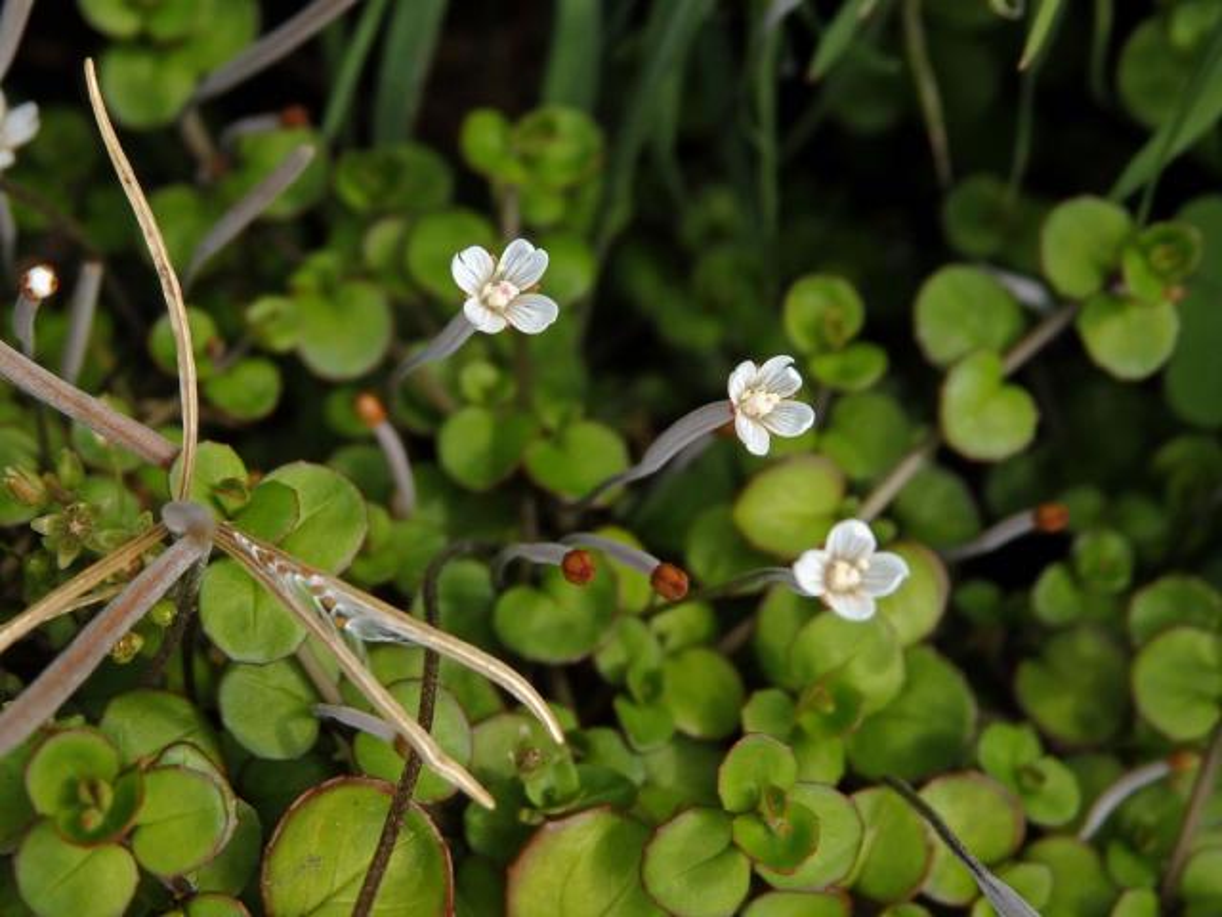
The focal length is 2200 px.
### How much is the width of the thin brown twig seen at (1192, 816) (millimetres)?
approx. 1 millimetre

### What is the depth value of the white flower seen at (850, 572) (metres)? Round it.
approx. 0.13 metres

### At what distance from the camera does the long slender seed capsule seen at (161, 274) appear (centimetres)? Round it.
approx. 13 centimetres

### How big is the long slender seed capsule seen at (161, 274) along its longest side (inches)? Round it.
approx. 1 inch

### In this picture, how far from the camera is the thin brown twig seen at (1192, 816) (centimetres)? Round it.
approx. 14 centimetres

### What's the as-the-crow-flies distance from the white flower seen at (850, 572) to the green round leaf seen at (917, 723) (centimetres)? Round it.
approx. 2 centimetres

